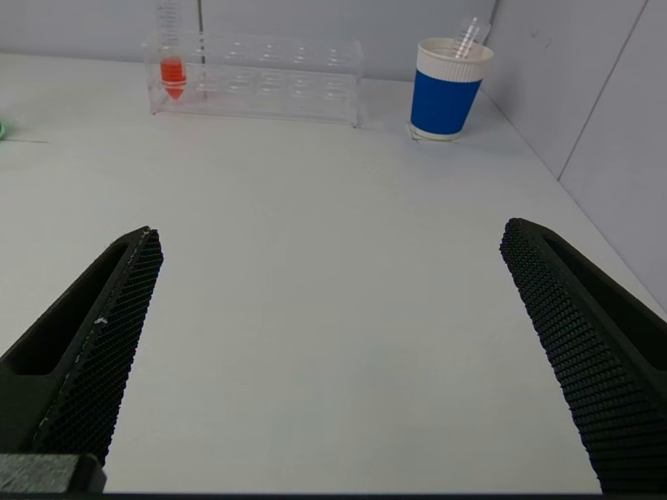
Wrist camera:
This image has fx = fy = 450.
[request] Which is farther out, pixel x=282, y=123 or pixel x=394, y=26?
[reply] pixel x=394, y=26
[request] Need the farther of pixel x=8, y=373 and pixel x=319, y=472 from the camera.
[reply] pixel x=319, y=472
[request] Let me check the distance from pixel x=282, y=123 to pixel x=8, y=373. Measure in inches.
[reply] 18.5
[request] For this image, is pixel x=69, y=243 less than 5.8in away from the camera?
[reply] no
